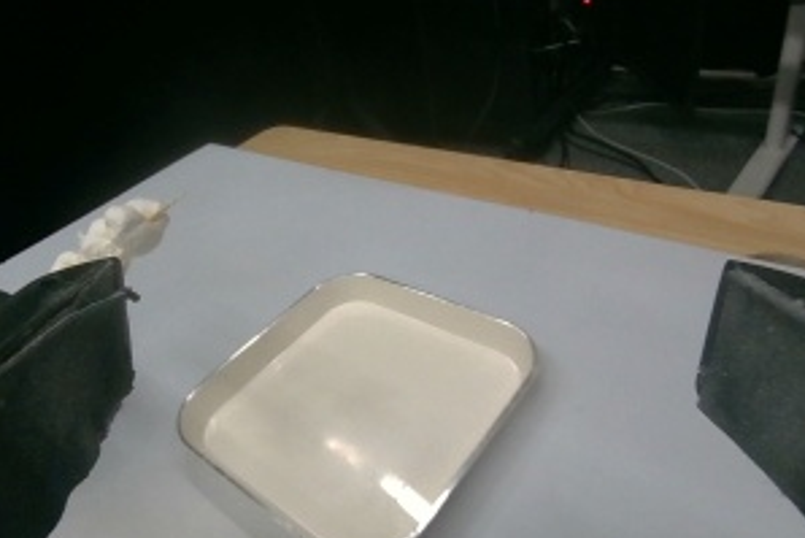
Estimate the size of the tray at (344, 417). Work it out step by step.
Physical size ≈ 14.6 cm
Edges: (269, 509), (438, 298)
Apparent size = √((438 - 269)² + (509 - 298)²) = 270 px
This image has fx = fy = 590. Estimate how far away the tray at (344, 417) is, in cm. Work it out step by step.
Distance from the camera = focal length × physical size / apparent size = 590 × 14.6 / 270 = 31.9 cm
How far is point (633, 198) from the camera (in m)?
0.447
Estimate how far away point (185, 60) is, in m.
1.055
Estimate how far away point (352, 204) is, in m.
0.493
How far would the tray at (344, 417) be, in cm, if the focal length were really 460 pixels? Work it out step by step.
Distance from the camera = focal length × physical size / apparent size = 460 × 14.6 / 270 = 24.9 cm
